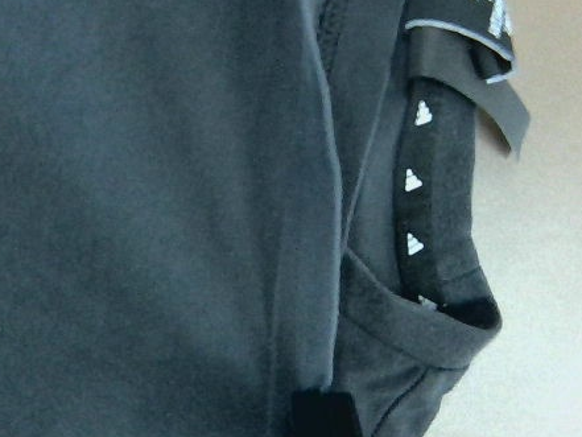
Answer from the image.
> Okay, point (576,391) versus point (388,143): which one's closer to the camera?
point (388,143)
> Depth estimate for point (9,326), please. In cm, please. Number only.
16.1
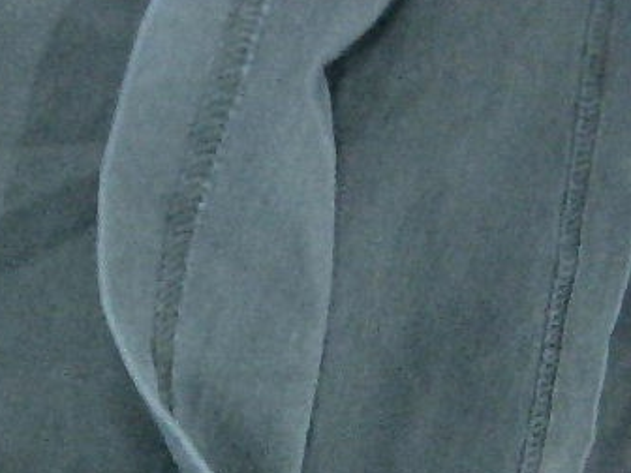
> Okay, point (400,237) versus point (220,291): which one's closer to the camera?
point (220,291)
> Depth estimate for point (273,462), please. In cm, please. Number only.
17.6
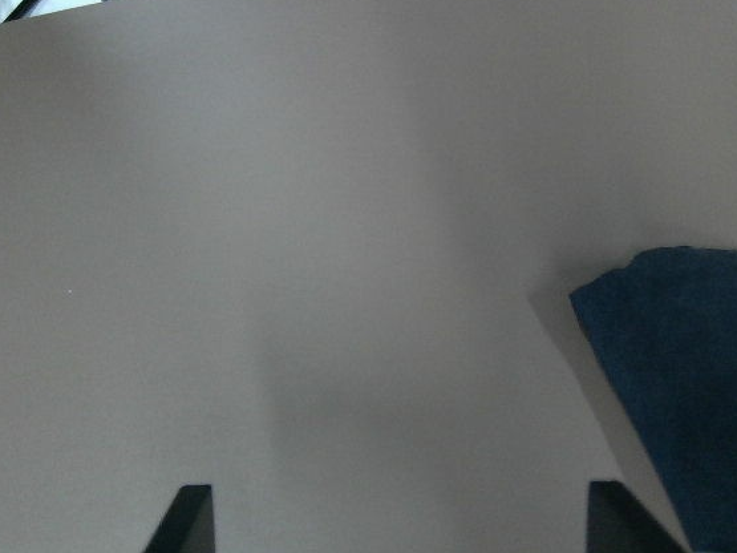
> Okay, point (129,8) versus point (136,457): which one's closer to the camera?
point (136,457)
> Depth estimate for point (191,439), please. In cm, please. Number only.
23.2
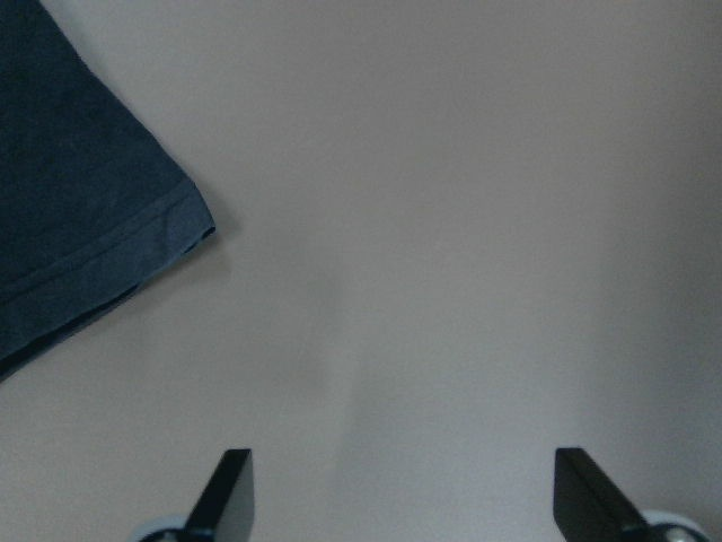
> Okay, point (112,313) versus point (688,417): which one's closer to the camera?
point (112,313)
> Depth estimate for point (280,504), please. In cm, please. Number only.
19.5
